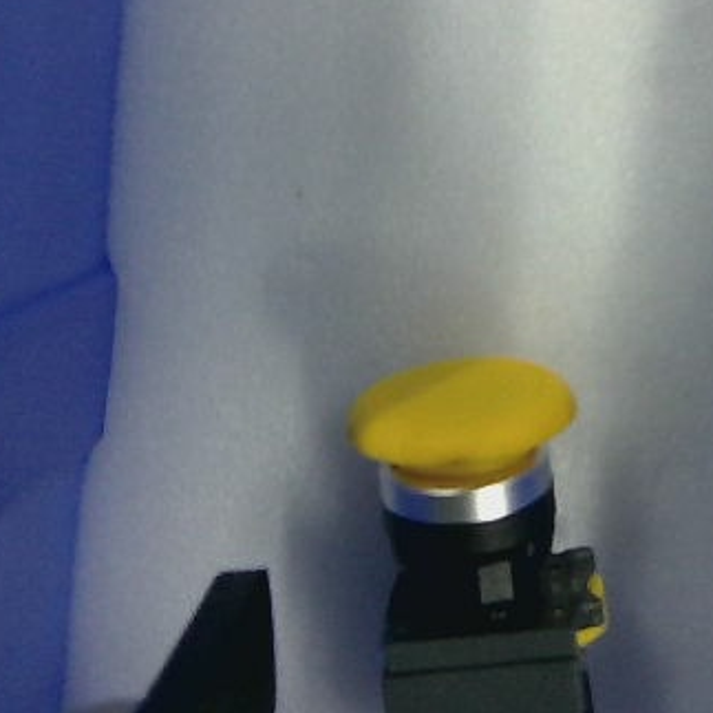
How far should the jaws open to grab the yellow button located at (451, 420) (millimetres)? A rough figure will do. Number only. 39
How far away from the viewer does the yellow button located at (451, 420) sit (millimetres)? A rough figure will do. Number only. 171
